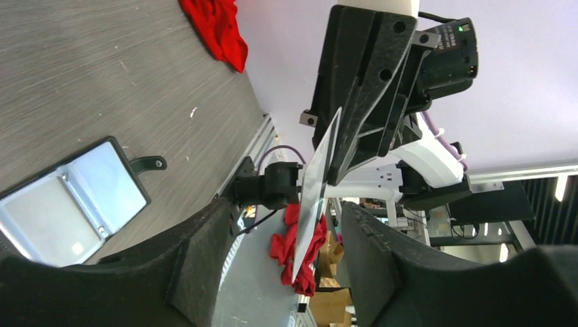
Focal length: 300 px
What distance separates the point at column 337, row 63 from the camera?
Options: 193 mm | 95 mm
193 mm

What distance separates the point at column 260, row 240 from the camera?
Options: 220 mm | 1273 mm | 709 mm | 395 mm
709 mm

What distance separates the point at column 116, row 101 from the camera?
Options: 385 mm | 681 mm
385 mm

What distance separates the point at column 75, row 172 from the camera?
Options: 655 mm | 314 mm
314 mm

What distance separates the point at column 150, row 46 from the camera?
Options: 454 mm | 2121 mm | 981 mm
454 mm

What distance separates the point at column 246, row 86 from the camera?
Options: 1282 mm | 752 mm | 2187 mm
752 mm

